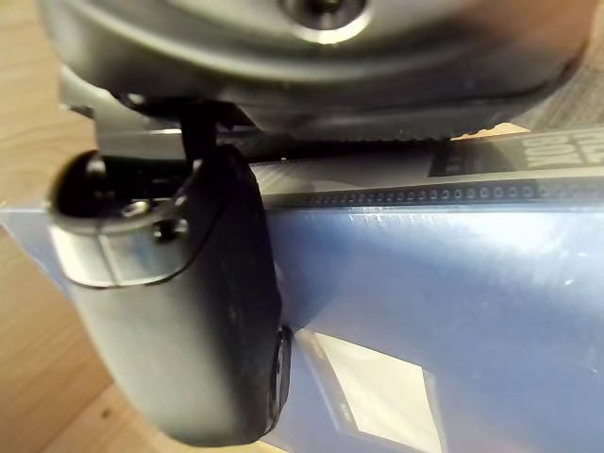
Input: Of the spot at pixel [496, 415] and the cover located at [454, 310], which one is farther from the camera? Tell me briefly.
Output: That would be the spot at pixel [496, 415].
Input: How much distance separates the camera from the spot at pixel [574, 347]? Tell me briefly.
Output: Depth: 69 millimeters.
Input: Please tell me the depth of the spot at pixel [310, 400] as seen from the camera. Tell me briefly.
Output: 136 millimeters, roughly.
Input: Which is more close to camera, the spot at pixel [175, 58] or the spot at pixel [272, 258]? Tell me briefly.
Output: Looks like the spot at pixel [175, 58].
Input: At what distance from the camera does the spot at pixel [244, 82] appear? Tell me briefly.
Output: 45 millimeters or so.
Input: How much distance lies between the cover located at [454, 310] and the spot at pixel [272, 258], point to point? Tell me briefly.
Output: Estimated: 50 millimeters.
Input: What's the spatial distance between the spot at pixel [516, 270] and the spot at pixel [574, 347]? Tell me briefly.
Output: I get 29 millimeters.
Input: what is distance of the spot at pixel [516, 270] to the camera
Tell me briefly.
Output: 62 millimeters, roughly.
